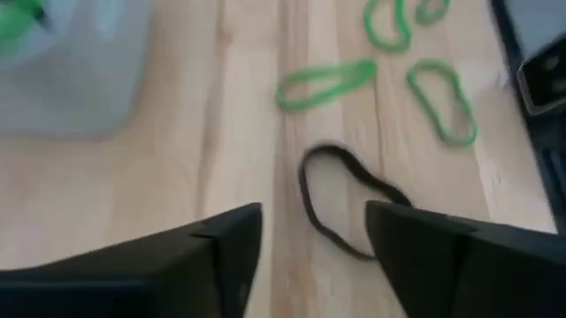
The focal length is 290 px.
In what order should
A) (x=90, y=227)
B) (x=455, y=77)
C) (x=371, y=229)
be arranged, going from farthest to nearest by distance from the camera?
(x=455, y=77)
(x=90, y=227)
(x=371, y=229)

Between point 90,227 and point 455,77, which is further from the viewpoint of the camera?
point 455,77

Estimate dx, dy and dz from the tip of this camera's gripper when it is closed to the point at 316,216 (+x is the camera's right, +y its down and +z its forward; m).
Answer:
(0.008, 0.014, 0.061)

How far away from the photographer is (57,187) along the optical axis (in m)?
0.167

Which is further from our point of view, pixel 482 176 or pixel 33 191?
pixel 482 176

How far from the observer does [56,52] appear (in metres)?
0.117

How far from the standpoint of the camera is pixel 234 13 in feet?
0.730

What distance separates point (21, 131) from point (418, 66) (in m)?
0.269

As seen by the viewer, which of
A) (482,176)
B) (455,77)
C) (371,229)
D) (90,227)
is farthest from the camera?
(455,77)

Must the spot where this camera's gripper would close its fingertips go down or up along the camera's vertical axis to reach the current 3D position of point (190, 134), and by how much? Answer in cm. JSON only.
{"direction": "up", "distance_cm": 3.7}

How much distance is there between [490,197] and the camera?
0.189 meters

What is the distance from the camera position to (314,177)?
183 mm

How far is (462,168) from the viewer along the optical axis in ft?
0.636

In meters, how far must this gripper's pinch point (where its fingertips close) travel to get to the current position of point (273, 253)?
0.068

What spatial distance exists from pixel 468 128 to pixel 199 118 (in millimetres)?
189

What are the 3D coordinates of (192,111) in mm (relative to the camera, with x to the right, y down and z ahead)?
(-62, -34, 191)

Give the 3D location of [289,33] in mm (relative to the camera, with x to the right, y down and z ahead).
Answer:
(3, -100, 221)

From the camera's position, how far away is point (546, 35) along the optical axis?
243mm

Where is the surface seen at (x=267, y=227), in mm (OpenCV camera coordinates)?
(-11, 39, 170)

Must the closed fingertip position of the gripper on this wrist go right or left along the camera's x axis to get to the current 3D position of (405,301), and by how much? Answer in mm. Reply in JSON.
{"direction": "right", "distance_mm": 23}

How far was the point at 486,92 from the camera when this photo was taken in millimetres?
217

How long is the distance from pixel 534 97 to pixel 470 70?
47 millimetres

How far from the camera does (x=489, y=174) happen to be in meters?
0.194

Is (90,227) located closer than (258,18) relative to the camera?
Yes

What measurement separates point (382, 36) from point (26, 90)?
0.228 metres

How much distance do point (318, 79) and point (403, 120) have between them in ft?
0.221
